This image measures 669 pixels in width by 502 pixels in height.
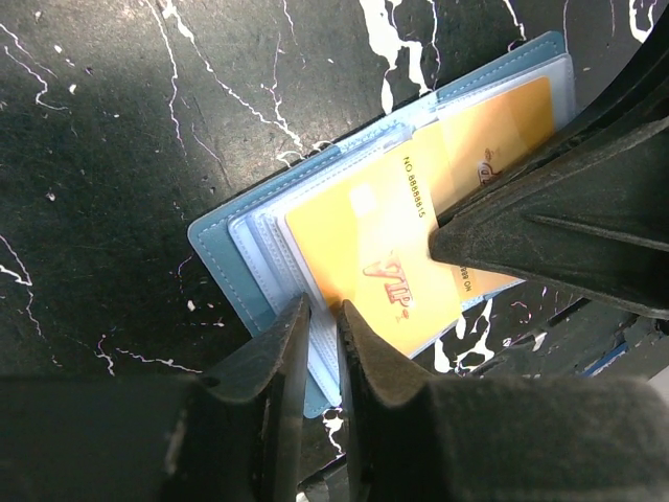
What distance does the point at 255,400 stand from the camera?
4.9cm

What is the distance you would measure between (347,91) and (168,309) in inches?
3.70

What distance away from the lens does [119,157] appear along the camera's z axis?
11.5 centimetres

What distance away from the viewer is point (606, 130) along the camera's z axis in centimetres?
12.5

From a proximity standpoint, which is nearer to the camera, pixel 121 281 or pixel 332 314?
pixel 121 281

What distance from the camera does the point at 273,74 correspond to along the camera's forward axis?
4.91 inches

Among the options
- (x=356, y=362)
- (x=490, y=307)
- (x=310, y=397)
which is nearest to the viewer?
(x=356, y=362)

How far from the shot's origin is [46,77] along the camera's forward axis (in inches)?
3.99

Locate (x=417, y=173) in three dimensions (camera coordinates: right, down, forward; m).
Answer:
(0.033, -0.029, 0.148)

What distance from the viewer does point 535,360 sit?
0.254 metres

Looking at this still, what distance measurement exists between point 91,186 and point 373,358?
0.296 ft

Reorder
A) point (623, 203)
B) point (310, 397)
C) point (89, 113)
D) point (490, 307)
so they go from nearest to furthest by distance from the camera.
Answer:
point (89, 113)
point (623, 203)
point (310, 397)
point (490, 307)

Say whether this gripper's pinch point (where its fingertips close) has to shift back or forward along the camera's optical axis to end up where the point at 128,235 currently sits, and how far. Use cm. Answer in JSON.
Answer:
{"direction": "back", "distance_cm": 2.6}

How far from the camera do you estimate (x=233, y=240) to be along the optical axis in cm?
13.4

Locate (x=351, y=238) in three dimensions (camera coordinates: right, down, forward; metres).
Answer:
(0.009, -0.005, 0.144)

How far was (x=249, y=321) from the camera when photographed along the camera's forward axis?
0.149m

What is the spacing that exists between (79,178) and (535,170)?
0.142 metres

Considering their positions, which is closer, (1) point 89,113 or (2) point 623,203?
(1) point 89,113

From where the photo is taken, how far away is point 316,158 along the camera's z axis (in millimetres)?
140

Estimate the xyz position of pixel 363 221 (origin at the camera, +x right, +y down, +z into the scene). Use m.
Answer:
(0.013, -0.011, 0.144)

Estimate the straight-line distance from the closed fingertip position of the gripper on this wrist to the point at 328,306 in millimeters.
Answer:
3

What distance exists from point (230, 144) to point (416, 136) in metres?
0.065

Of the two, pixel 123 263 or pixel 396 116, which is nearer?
pixel 123 263

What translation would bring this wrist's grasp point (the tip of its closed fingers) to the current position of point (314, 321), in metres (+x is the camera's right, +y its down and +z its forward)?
(-0.003, 0.006, 0.004)

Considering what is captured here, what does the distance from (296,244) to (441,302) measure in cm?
7.2

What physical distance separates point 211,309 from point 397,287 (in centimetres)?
7.0

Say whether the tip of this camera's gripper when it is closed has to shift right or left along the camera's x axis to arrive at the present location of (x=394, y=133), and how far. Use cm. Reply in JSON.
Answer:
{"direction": "right", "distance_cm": 2.6}
